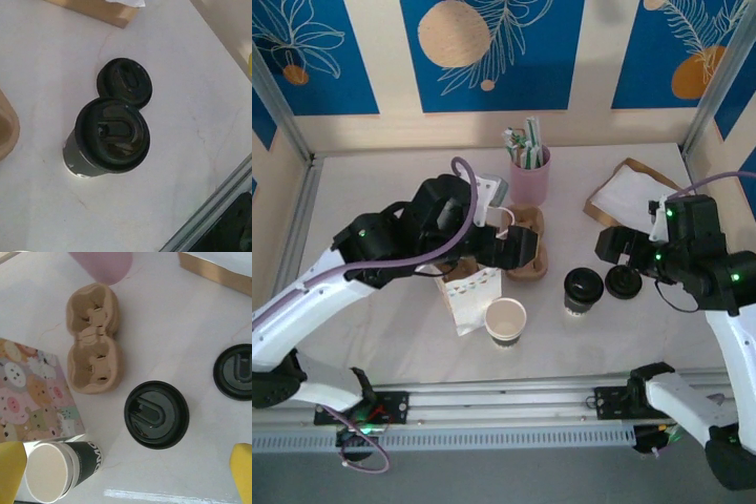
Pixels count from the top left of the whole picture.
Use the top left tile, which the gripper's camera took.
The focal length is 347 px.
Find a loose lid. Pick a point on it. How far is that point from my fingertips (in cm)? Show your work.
Where the fingertips would meet: pixel (117, 228), depth: about 9.4 cm
Loose lid: pixel (125, 79), depth: about 52.7 cm
Ahead = object depth - fingertip depth = 52.7 - 9.4 = 43.3 cm
Right of the fingertips: about 1.8 cm
Down from the fingertips: about -6.6 cm
Distance = sqrt(ahead^2 + right^2 + down^2) = sqrt(43.3^2 + 1.8^2 + (-6.6)^2) = 43.8 cm
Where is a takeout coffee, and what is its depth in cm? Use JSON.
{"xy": [112, 138], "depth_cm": 37.5}
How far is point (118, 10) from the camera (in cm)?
56.2
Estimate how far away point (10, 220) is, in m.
0.416
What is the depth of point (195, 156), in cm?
56.7
